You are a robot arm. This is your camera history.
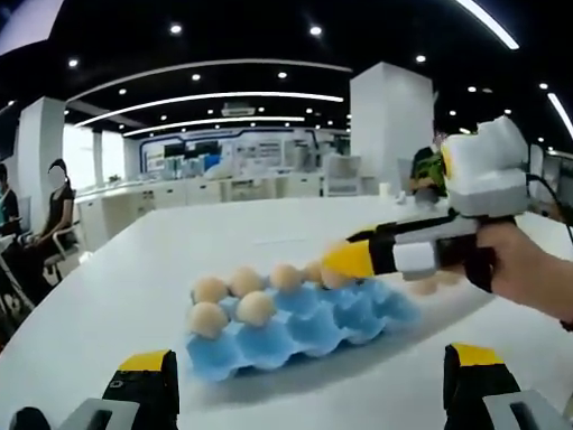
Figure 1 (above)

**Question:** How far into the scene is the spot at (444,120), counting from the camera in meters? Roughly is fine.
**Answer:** Close to 4.0 m.

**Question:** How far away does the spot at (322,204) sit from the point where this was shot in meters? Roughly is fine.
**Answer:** Close to 1.0 m.

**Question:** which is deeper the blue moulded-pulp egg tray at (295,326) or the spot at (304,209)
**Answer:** The spot at (304,209) is the more distant one.

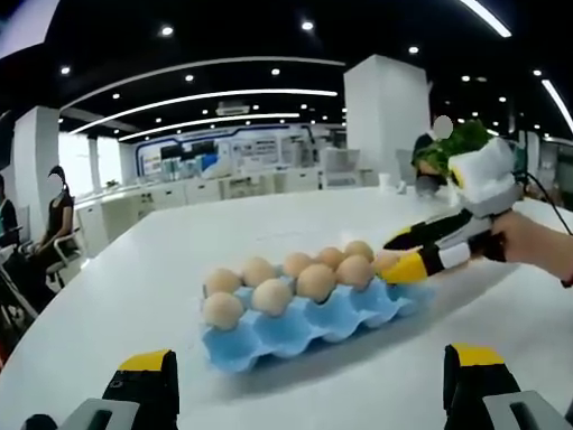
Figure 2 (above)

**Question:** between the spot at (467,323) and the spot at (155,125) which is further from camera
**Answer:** The spot at (155,125) is further away.

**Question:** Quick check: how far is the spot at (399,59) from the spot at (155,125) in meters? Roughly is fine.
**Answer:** ~6.2 m

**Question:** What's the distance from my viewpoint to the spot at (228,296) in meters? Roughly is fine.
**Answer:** Approximately 0.2 m.

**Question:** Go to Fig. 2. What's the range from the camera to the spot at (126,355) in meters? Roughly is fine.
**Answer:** Its depth is about 0.2 m.

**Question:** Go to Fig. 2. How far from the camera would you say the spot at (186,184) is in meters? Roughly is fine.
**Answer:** Close to 2.6 m.

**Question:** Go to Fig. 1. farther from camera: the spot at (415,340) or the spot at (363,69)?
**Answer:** Farther: the spot at (363,69)

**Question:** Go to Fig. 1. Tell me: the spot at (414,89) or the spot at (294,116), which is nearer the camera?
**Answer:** The spot at (414,89) is nearer.

